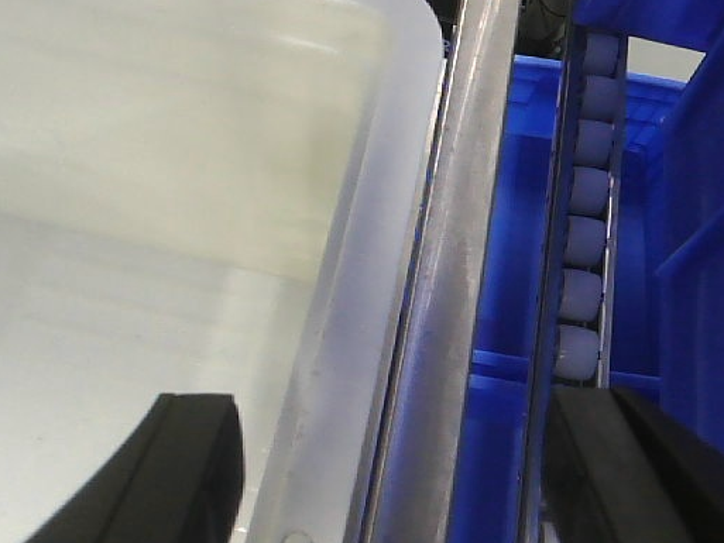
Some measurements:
Could you estimate how much farther the spot at pixel (x=589, y=206) is from the camera than the spot at pixel (x=339, y=299)?
[A] 62.6 centimetres
[B] 26.6 centimetres
[C] 40.8 centimetres
[D] 17.4 centimetres
[B]
Check whether the distance from the camera to the spot at pixel (x=312, y=373) exceeds 25 centimetres.
[A] Yes
[B] No
[B]
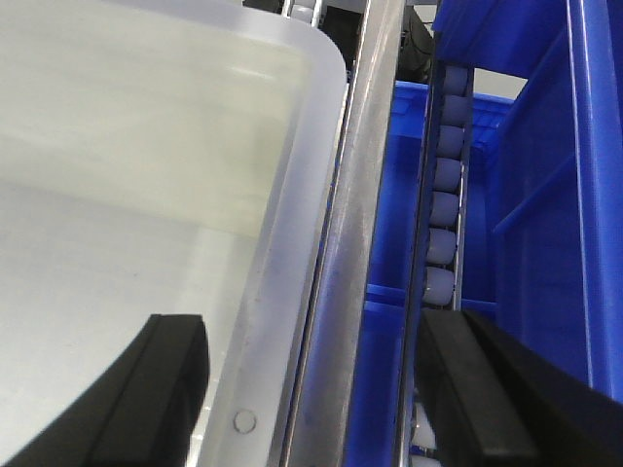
Could you estimate how much farther the spot at pixel (x=181, y=168) is from the camera than the spot at pixel (x=279, y=411)?
[A] 13.7 centimetres
[B] 6.3 centimetres
[A]
Check whether the distance from the camera to the spot at pixel (x=354, y=362) exceeds 10 centimetres.
[A] No
[B] Yes
[B]
